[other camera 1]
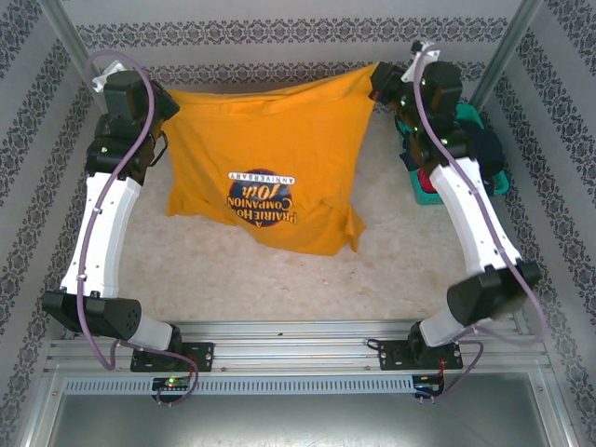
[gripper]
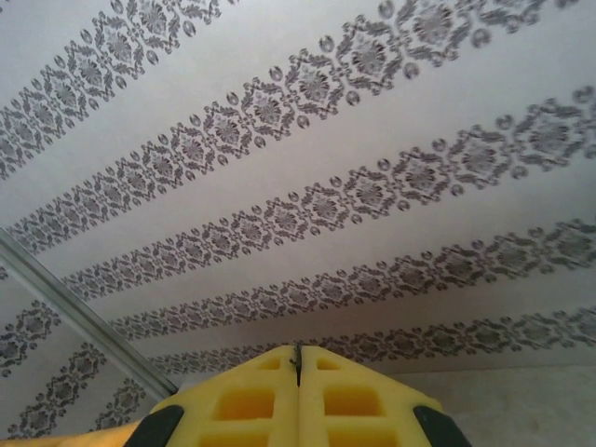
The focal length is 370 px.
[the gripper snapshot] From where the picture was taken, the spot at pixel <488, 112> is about 33.3 cm away.
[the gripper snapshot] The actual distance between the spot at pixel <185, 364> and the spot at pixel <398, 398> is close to 85.0 cm.
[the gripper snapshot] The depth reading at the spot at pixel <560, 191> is 35.6 cm.
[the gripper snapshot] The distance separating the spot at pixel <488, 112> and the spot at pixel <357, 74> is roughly 12.5 cm.
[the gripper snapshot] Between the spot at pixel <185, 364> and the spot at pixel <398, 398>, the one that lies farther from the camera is the spot at pixel <185, 364>.
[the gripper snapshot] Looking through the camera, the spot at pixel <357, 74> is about 34.7 cm away.
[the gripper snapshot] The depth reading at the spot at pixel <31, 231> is 67.1 cm.
